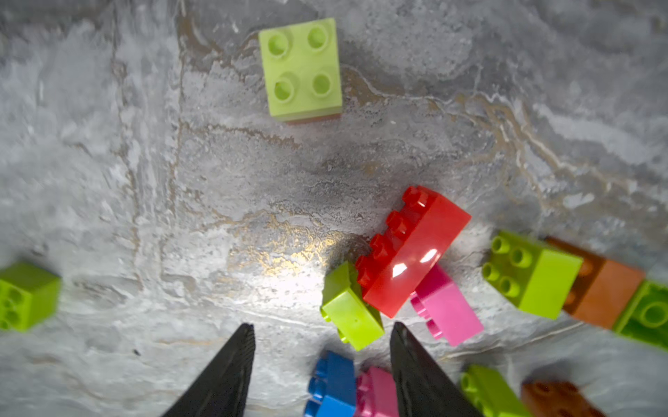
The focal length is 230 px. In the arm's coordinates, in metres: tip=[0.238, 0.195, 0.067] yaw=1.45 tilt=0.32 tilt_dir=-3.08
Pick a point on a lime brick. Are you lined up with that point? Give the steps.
Lime brick: pixel (352, 311)
Where the gripper would land: (329, 295)
Gap right in the image ≈ 0.013 m
Gap up in the image ≈ -0.006 m
Image right, in the arm's axes = (cos(yaw), sin(yaw)) = (cos(1.45), sin(1.45)) = (0.121, 0.993)
Image up, in the arm's axes = (-sin(yaw), cos(yaw)) = (-0.993, 0.121)
Move = gap right * image right + gap up * image up = 0.013 * (0.121, 0.993) + (-0.006) * (-0.993, 0.121) = (0.008, 0.012) m
Goal = tip + move = (0.238, 0.195) + (0.008, 0.012) = (0.246, 0.207) m
Distance to move = sqrt(0.008^2 + 0.012^2) = 0.014 m
Lined up (within 0.02 m)? 0.014 < 0.02, so yes
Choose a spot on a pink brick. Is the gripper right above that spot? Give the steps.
Pink brick: pixel (448, 311)
Where the gripper would land: (329, 295)
Gap right in the image ≈ 0.062 m
Gap up in the image ≈ -0.005 m
Image right, in the arm's axes = (cos(yaw), sin(yaw)) = (cos(1.45), sin(1.45)) = (0.121, 0.993)
Image up, in the arm's axes = (-sin(yaw), cos(yaw)) = (-0.993, 0.121)
Move = gap right * image right + gap up * image up = 0.062 * (0.121, 0.993) + (-0.005) * (-0.993, 0.121) = (0.012, 0.061) m
Goal = tip + move = (0.238, 0.195) + (0.012, 0.061) = (0.250, 0.256) m
Distance to move = sqrt(0.012^2 + 0.061^2) = 0.062 m
Lined up (within 0.02 m)? 0.062 >= 0.02, so no
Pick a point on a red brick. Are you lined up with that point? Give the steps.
Red brick: pixel (408, 260)
Where the gripper would land: (329, 295)
Gap right in the image ≈ 0.040 m
Gap up in the image ≈ 0.021 m
Image right, in the arm's axes = (cos(yaw), sin(yaw)) = (cos(1.45), sin(1.45)) = (0.121, 0.993)
Image up, in the arm's axes = (-sin(yaw), cos(yaw)) = (-0.993, 0.121)
Move = gap right * image right + gap up * image up = 0.040 * (0.121, 0.993) + 0.021 * (-0.993, 0.121) = (-0.016, 0.042) m
Goal = tip + move = (0.238, 0.195) + (-0.016, 0.042) = (0.222, 0.237) m
Distance to move = sqrt((-0.016)^2 + 0.042^2) = 0.045 m
Lined up (within 0.02 m)? 0.045 >= 0.02, so no
